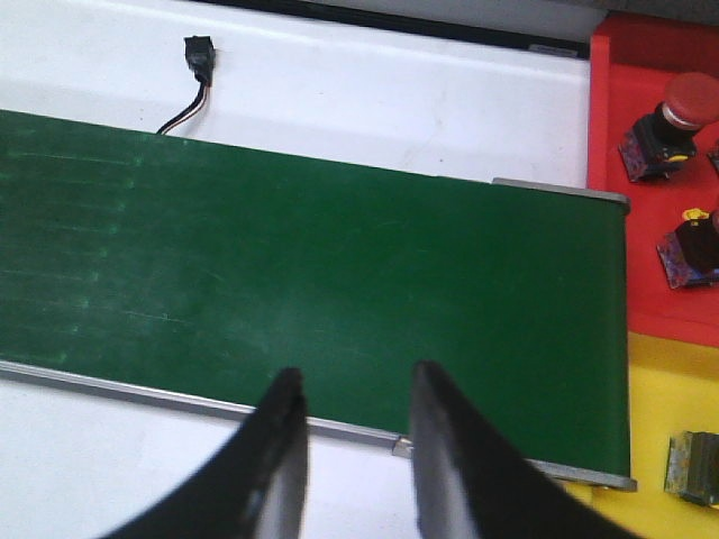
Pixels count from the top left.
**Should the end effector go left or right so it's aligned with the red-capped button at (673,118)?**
right

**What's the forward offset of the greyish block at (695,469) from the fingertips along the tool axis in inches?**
approx. 5.5 in

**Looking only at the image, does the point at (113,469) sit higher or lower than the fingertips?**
lower

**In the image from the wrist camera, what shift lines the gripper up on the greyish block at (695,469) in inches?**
right by 6.9 in / down by 5.4 in

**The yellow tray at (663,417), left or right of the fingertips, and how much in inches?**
right by 7.0 in

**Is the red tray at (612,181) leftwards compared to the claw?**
no

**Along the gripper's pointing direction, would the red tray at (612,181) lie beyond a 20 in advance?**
no

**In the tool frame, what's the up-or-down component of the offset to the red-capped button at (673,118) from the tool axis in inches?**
up by 1.2 in

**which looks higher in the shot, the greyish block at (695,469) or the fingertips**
the fingertips

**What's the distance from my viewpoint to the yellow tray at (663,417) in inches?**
approx. 13.1 in

